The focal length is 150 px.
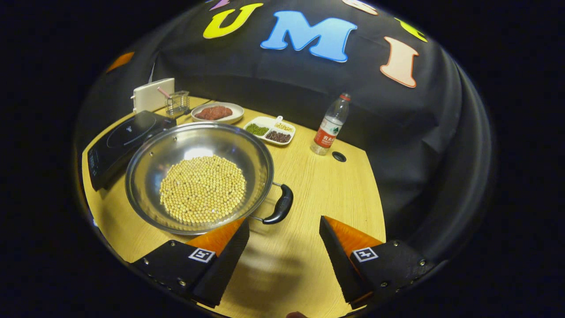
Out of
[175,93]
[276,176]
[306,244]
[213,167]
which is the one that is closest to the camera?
[306,244]

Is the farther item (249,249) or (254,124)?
(254,124)

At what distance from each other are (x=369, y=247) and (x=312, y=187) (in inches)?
9.76

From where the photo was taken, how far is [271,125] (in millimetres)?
489

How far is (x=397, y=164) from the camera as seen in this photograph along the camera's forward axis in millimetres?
518

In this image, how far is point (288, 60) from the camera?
411mm

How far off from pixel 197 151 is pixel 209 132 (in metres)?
0.055

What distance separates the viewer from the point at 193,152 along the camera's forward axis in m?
0.272

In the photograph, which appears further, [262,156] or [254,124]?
[254,124]

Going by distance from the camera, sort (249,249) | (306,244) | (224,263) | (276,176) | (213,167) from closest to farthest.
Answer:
(224,263)
(249,249)
(306,244)
(213,167)
(276,176)

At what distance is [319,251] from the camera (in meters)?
0.195

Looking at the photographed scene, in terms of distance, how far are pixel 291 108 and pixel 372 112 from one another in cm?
33.3

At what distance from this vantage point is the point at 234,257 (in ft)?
0.276

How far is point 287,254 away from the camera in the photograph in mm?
183

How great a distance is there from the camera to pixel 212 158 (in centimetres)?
28.3

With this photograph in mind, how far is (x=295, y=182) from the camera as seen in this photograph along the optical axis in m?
0.323

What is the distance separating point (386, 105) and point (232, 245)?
0.627 m

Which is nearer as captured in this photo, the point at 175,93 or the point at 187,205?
the point at 187,205

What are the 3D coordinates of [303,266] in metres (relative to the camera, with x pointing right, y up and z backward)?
(0.032, -0.189, -0.167)

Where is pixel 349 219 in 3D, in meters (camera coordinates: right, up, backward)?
(0.144, -0.141, -0.264)

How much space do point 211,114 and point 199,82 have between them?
357 millimetres

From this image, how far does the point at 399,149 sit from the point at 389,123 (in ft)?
0.505

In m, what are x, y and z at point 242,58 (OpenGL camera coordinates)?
(-0.178, 0.501, -0.436)
